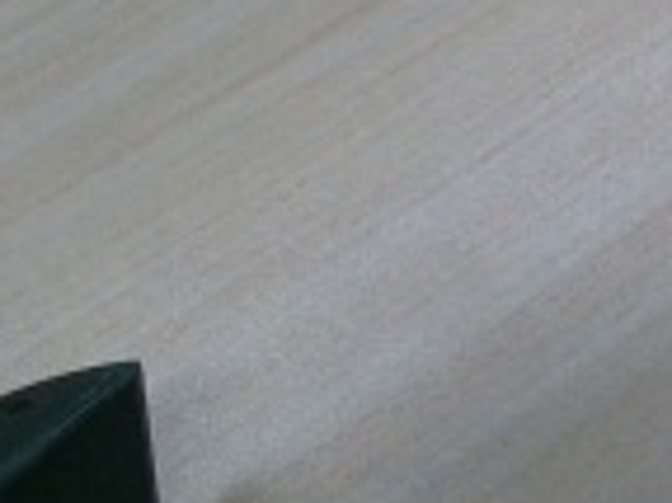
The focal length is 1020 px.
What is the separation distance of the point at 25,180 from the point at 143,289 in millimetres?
22

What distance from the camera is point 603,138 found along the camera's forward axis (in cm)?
11.9

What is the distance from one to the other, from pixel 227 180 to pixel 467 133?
0.029m

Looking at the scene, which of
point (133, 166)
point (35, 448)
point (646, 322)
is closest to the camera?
point (35, 448)

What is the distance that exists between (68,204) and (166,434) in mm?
32

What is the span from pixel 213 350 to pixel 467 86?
0.143 feet

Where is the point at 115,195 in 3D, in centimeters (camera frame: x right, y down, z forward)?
(-2.5, -0.6, 12.8)

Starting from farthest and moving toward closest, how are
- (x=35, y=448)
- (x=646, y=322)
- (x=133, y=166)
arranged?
(x=133, y=166)
(x=646, y=322)
(x=35, y=448)

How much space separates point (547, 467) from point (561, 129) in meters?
0.042

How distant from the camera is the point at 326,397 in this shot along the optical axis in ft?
0.361

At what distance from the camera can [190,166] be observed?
0.128 metres

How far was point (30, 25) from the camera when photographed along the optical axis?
14.3 centimetres

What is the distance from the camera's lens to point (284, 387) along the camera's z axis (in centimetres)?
11.2

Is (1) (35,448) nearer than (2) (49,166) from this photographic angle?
Yes

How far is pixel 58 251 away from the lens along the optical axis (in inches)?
4.95

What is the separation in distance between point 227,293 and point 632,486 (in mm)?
49

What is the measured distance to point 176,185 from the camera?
0.127 metres

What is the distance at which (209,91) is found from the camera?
0.436 ft

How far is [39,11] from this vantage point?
0.144m

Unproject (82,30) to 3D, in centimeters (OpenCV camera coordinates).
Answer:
(-3.1, -2.8, 14.1)

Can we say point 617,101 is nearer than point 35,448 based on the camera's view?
No

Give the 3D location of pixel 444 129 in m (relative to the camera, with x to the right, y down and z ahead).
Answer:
(0.013, -0.015, 0.124)

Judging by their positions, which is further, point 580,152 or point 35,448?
point 580,152
